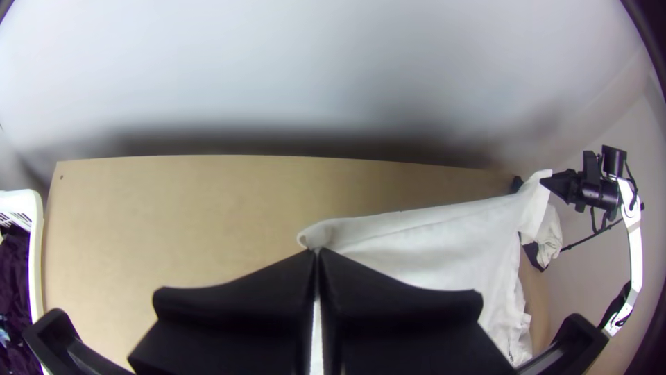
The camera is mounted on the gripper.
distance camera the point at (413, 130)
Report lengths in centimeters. 52 centimeters
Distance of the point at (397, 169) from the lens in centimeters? 40 centimeters
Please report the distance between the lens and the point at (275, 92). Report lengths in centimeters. 36 centimeters
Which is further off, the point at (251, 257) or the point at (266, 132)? the point at (266, 132)
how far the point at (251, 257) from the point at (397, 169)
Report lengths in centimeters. 28 centimeters
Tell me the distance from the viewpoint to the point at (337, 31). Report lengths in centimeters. 27 centimeters
